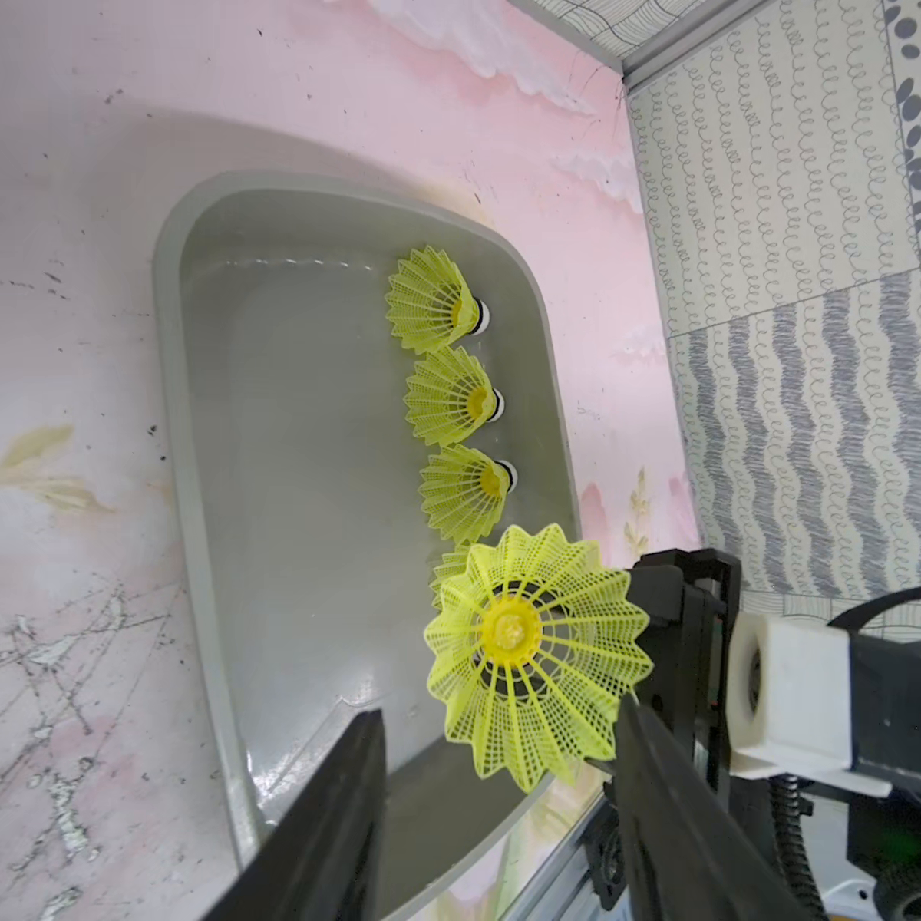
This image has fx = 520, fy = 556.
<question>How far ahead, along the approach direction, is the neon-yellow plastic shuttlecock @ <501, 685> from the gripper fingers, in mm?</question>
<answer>Close to 42 millimetres.</answer>
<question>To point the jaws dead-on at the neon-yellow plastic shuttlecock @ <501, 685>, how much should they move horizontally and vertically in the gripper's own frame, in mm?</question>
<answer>The gripper should go 1 millimetre left and 36 millimetres down.</answer>
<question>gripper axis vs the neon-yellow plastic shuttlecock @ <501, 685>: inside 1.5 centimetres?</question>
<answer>no</answer>
